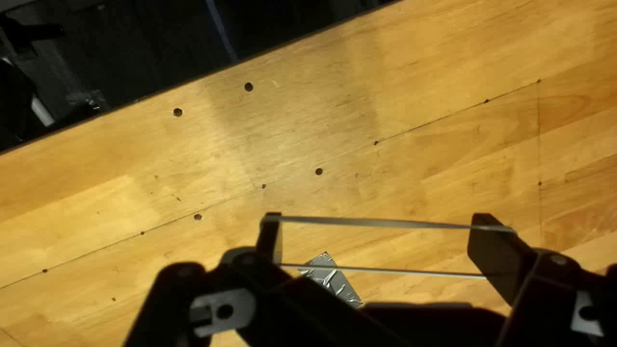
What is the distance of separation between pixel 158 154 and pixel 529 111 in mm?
451

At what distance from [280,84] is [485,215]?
0.898 ft

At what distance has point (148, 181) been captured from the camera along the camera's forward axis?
0.408 metres

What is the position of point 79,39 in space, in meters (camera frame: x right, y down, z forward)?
(-0.680, -0.399, 1.043)

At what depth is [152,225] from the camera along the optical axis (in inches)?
17.24

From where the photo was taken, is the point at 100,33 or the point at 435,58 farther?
the point at 100,33

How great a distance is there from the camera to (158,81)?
112.9 cm

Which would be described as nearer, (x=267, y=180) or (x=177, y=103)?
(x=177, y=103)

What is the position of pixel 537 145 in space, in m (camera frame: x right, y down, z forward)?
(0.303, -0.039, 0.471)

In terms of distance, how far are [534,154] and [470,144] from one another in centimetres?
10.2

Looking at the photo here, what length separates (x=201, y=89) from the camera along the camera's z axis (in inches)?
14.43

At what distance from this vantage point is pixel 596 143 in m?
0.486

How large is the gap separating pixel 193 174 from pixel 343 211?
0.199m

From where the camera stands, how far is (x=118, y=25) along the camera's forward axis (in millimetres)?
1039

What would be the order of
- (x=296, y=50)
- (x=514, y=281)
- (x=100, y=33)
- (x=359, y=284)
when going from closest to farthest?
(x=514, y=281)
(x=296, y=50)
(x=359, y=284)
(x=100, y=33)

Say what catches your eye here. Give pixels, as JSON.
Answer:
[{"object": "rubber band", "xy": [367, 222]}]

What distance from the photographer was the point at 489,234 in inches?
5.63

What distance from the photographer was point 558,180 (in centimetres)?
50.4
